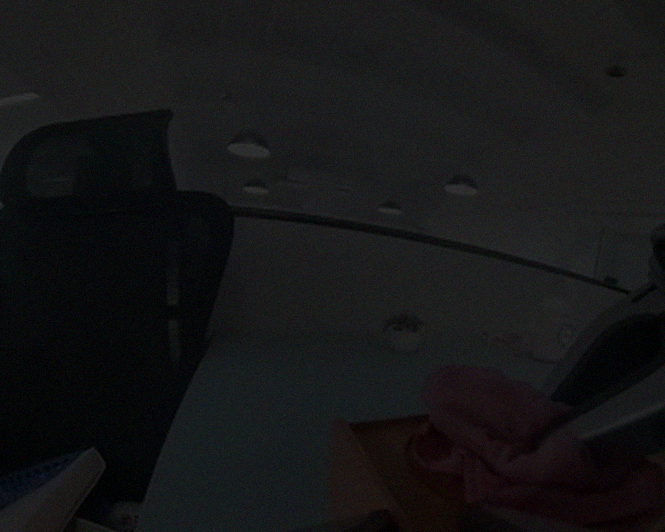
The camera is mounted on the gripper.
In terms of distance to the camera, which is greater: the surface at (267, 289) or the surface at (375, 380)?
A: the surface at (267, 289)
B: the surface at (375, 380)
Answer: A
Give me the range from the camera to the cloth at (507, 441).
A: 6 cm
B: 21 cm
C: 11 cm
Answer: C
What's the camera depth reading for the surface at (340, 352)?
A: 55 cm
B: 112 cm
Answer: A
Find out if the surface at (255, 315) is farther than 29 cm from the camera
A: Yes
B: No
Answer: A
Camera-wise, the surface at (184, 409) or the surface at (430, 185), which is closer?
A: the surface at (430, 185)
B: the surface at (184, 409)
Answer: B
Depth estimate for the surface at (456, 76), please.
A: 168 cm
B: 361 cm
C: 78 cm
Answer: B
